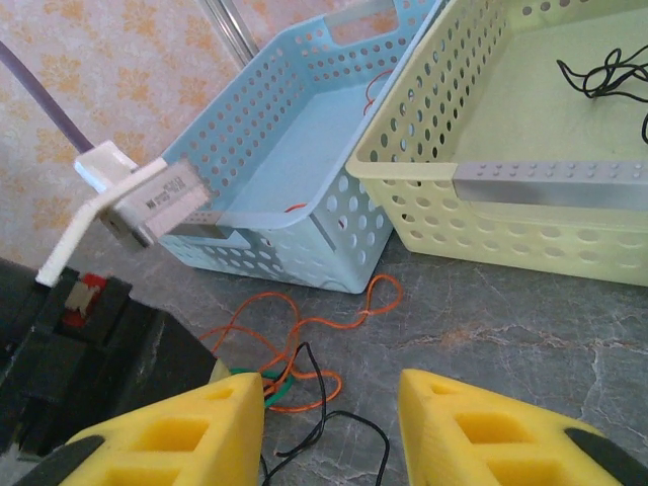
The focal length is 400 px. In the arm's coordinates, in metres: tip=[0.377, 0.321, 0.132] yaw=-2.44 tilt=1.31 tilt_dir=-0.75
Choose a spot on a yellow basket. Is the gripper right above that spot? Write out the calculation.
Yellow basket: pixel (486, 237)
Going straight down, the gripper lands: below the picture
Offset right in the picture ≈ 0.054 m
Offset up in the picture ≈ 0.106 m
Picture right, in the arm's axes = (cos(yaw), sin(yaw)) = (cos(-2.44), sin(-2.44)) = (-0.764, -0.645)
Picture up, in the arm's axes = (-sin(yaw), cos(yaw)) = (0.645, -0.764)
Move = offset right × picture right + offset up × picture up = 0.054 × (-0.764, -0.645) + 0.106 × (0.645, -0.764) = (0.027, -0.116) m
Target = tip + move = (0.377, 0.321) + (0.027, -0.116) = (0.404, 0.205) m
Distance to move = √(0.027² + (-0.116)²) = 0.119 m
Lined up (within 0.02 m)? 0.119 ≥ 0.02, so no
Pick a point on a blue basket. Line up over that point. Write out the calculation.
Blue basket: pixel (273, 237)
Going straight down, the gripper lands: below the picture
Offset right in the picture ≈ -0.053 m
Offset up in the picture ≈ 0.122 m
Picture right, in the arm's axes = (cos(yaw), sin(yaw)) = (cos(-2.44), sin(-2.44)) = (-0.764, -0.645)
Picture up, in the arm's axes = (-sin(yaw), cos(yaw)) = (0.645, -0.764)
Move = offset right × picture right + offset up × picture up = -0.053 × (-0.764, -0.645) + 0.122 × (0.645, -0.764) = (0.119, -0.059) m
Target = tip + move = (0.377, 0.321) + (0.119, -0.059) = (0.496, 0.262) m
Distance to move = √(0.119² + (-0.059)²) = 0.133 m
Lined up before the move (within 0.02 m)? 0.133 ≥ 0.02, so no
